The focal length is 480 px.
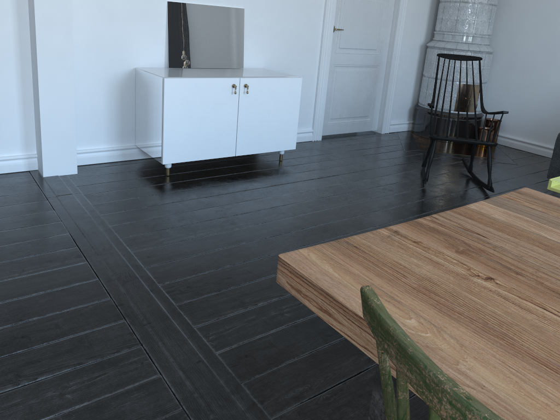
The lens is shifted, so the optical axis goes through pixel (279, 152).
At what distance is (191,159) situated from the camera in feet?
11.6

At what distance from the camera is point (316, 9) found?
4.56 metres

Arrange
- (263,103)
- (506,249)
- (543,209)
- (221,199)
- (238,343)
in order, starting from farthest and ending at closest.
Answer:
1. (263,103)
2. (221,199)
3. (238,343)
4. (543,209)
5. (506,249)

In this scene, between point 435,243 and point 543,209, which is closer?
point 435,243

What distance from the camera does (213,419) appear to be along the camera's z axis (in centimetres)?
146

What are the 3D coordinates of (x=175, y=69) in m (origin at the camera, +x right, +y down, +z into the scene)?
(-1.65, -1.31, 7.61)

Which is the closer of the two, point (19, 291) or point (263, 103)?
point (19, 291)

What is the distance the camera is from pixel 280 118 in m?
3.94

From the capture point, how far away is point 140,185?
10.9ft

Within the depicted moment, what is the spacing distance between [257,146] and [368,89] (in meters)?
1.99

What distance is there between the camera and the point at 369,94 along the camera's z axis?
17.7 ft

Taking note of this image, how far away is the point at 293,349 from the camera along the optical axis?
1804mm

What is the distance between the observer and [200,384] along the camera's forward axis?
1.59 m

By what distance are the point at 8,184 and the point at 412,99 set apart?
4.35m

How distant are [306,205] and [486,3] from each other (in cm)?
335

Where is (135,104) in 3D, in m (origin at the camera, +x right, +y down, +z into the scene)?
(-1.13, -0.37, 3.75)

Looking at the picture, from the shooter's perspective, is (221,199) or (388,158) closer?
(221,199)

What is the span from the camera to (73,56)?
3.22 m

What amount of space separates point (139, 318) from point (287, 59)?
3.09 metres

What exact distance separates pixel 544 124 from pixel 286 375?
4.57 m

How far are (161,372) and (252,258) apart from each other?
2.89 ft

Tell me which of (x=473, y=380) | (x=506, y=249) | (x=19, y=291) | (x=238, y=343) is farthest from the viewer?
(x=19, y=291)

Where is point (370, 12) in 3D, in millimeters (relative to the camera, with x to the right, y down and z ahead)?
(950, -1473, 5057)
